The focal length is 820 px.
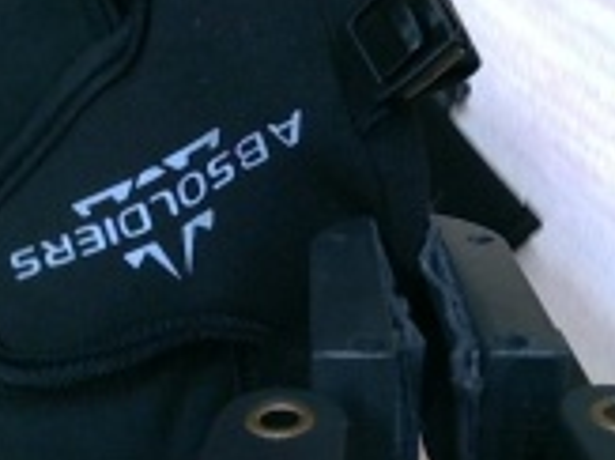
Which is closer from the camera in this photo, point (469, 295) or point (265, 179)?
point (469, 295)

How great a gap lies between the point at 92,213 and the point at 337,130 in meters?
0.05

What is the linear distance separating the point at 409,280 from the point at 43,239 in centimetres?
8.0

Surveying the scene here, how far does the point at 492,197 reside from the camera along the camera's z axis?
17.6 cm

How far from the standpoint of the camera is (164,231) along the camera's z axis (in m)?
0.15

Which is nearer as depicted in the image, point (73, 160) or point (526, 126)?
point (73, 160)

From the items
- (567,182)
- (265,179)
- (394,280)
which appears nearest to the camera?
(394,280)

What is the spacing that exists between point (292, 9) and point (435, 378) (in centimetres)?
9.4

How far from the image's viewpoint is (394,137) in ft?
0.42

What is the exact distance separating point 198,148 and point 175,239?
1.7 centimetres

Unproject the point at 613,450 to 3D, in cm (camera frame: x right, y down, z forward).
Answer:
(2.4, 1.8, 6.5)

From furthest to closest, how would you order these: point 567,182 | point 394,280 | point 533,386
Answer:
point 567,182 > point 394,280 > point 533,386

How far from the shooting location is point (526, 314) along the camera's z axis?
8.1 cm

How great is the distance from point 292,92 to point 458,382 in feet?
0.28

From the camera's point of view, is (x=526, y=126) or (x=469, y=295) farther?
(x=526, y=126)

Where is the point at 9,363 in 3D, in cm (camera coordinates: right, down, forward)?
(-5.6, 2.5, 15.5)

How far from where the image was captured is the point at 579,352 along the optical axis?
17.0 centimetres

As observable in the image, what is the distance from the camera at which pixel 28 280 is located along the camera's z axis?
15.9 centimetres

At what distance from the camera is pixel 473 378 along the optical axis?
0.08 metres

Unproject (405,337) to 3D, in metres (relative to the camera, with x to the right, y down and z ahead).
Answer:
(0.010, 0.011, 0.085)

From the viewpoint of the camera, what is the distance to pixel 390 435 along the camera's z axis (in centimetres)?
7.6

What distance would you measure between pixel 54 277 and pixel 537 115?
110 millimetres

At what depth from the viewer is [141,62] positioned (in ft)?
0.53
